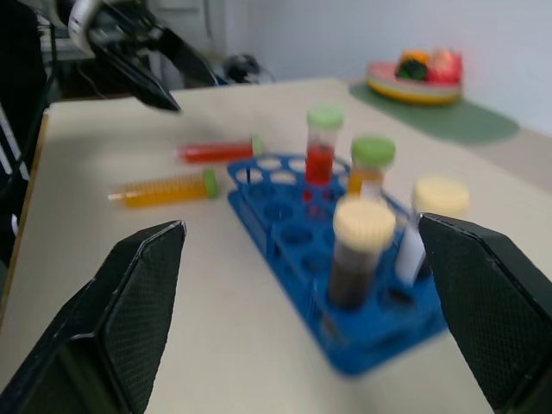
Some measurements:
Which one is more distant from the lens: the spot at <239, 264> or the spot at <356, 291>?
The spot at <239, 264>

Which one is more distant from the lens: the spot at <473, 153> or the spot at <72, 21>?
The spot at <473, 153>

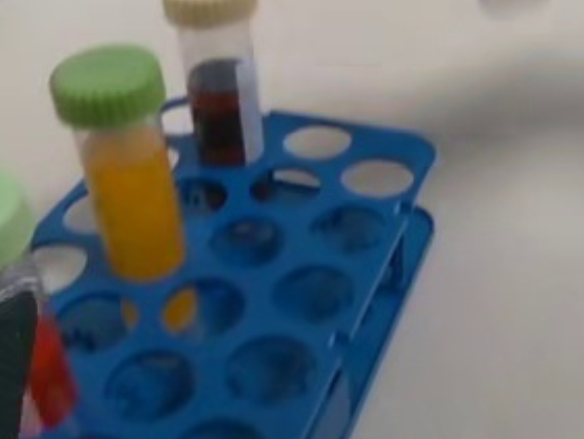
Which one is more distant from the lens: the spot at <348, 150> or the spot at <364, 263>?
The spot at <348, 150>

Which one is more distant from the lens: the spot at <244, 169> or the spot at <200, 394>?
The spot at <244, 169>

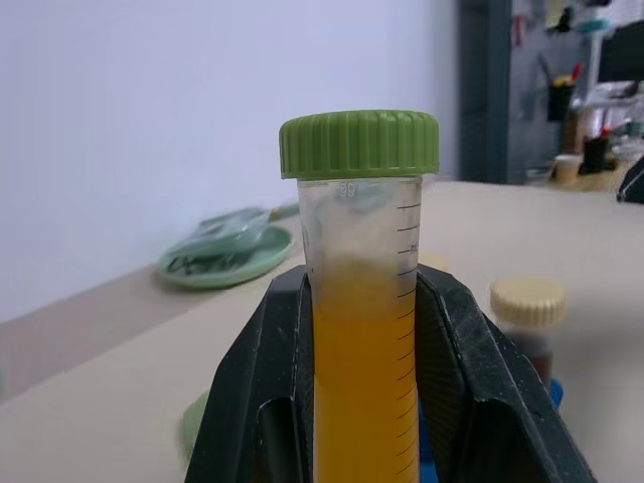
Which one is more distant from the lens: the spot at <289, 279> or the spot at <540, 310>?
The spot at <540, 310>

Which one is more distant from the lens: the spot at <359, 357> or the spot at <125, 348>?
The spot at <125, 348>

